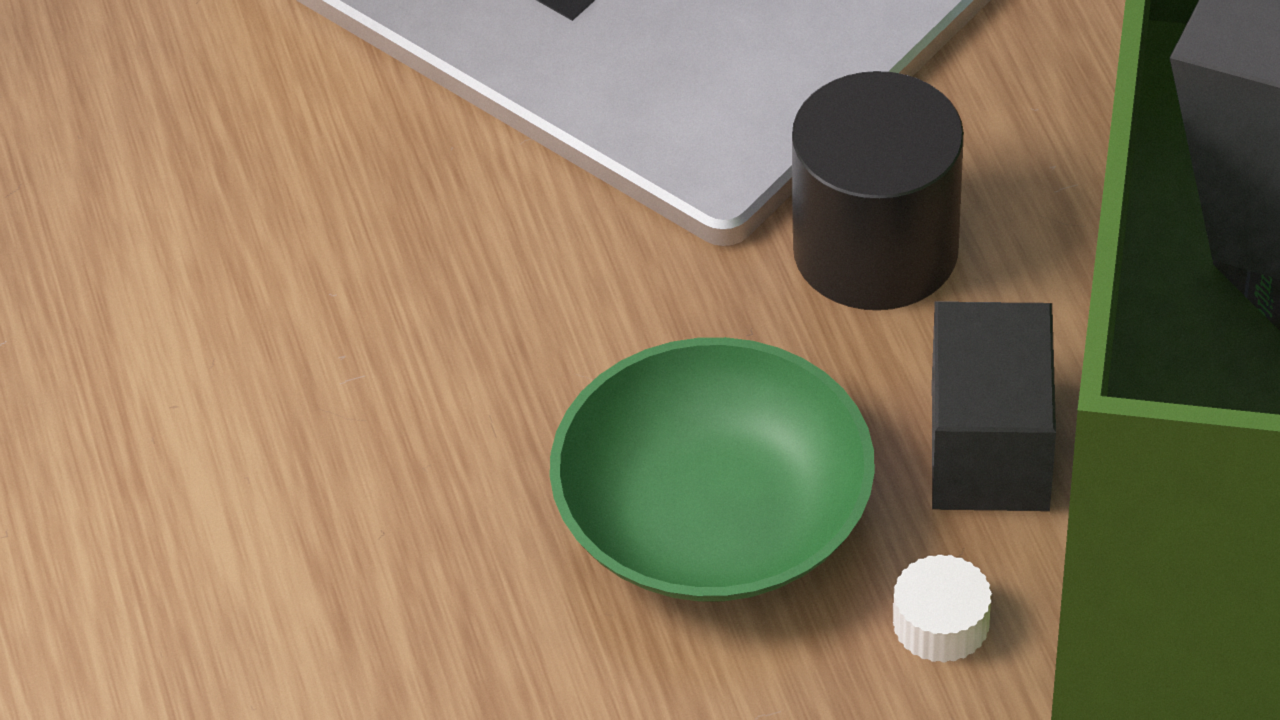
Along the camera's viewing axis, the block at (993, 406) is 108.1 cm out.
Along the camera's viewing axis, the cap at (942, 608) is 106.8 cm out.
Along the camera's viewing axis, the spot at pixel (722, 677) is 107.3 cm out.
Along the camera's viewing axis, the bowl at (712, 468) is 111.5 cm out.
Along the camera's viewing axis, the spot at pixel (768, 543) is 109.7 cm out.
